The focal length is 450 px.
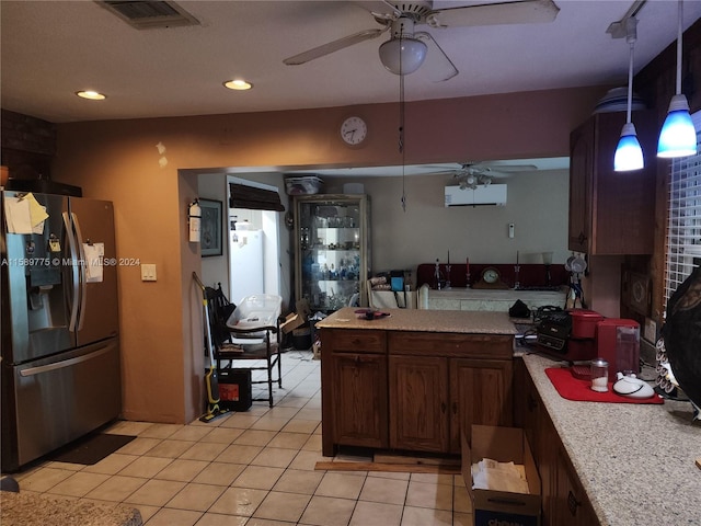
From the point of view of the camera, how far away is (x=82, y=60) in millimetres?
2254

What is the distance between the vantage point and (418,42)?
63.5 inches

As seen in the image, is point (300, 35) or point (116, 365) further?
point (116, 365)

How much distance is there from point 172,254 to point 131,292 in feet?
1.52

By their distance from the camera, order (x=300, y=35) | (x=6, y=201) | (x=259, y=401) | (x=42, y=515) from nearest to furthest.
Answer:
(x=42, y=515)
(x=300, y=35)
(x=6, y=201)
(x=259, y=401)

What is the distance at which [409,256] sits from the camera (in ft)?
20.2

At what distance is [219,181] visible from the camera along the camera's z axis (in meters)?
4.40

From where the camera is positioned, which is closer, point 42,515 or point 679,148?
point 42,515

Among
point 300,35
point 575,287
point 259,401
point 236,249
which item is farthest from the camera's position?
point 236,249

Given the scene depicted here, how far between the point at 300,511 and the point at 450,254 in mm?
4239

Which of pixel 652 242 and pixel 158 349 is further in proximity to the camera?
pixel 158 349

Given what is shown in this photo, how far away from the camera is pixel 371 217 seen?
624 cm

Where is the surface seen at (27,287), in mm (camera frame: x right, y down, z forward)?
(-1979, 151, 2746)

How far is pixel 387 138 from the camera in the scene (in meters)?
3.04

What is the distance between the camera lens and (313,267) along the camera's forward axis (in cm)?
623

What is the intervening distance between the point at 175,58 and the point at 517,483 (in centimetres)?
271

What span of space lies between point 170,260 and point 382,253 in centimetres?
335

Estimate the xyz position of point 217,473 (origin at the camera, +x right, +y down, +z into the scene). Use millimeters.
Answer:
(-824, 1306, 2771)

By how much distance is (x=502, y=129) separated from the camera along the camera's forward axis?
2877mm

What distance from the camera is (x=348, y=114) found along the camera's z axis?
3.08m

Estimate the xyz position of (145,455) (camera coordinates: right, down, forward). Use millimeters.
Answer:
(-1386, 1298, 3021)

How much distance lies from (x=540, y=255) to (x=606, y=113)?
366 cm

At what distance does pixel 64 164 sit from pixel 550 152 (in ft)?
11.9
